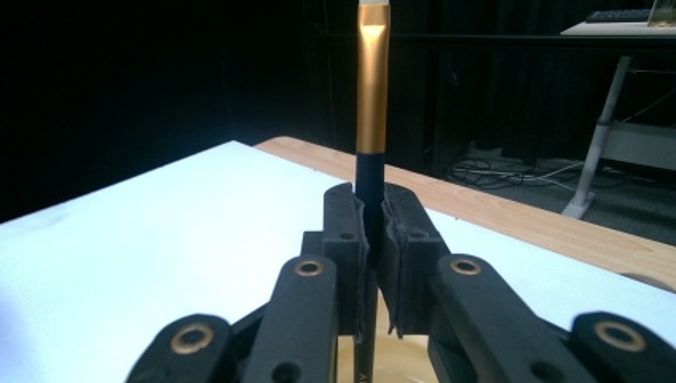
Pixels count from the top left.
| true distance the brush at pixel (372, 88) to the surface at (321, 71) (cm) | 141 |
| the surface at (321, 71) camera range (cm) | 142 |
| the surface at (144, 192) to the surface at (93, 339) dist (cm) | 23 |
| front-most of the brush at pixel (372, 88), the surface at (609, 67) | brush at pixel (372, 88) |
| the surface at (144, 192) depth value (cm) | 44 |
